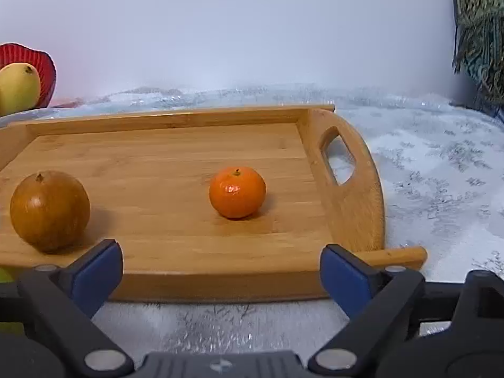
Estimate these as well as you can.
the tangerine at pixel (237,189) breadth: 4 cm.
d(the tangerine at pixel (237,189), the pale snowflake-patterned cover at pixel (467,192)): 20 cm.
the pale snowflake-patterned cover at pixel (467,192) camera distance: 28 cm.
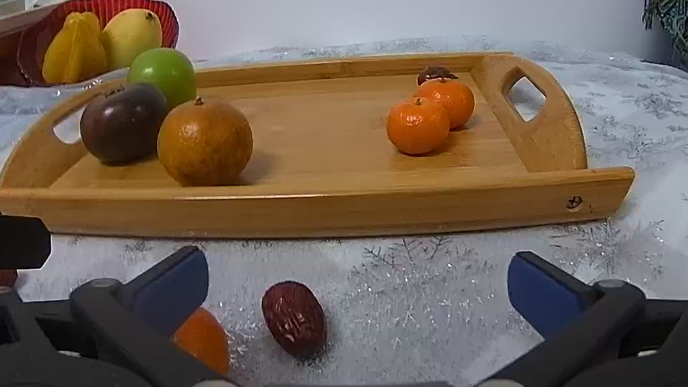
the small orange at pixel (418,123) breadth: 4 cm.
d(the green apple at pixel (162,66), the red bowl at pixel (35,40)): 33 cm.
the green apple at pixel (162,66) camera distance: 36 cm.
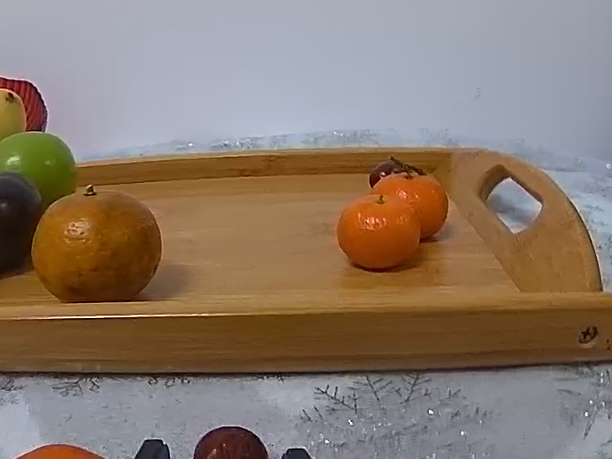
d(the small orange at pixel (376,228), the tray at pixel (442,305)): 7 cm.
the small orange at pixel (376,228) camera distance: 26 cm.
